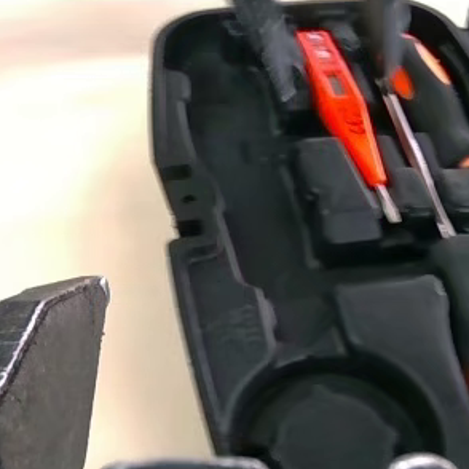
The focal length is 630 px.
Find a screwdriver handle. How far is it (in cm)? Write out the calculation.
Location: (436, 114)
Opposite edges: (411, 119), (455, 93)
Span in pixels = √((455 − 411)² + (119 − 93)²) = 51 px
Physical span ≈ 2.0 cm
Distance from the camera = focal length × physical span ÷ span in pixels = 630 × 2.0 ÷ 51 = 24.7 cm
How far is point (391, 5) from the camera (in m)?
0.246
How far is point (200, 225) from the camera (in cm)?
21.2
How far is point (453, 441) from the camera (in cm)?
16.9
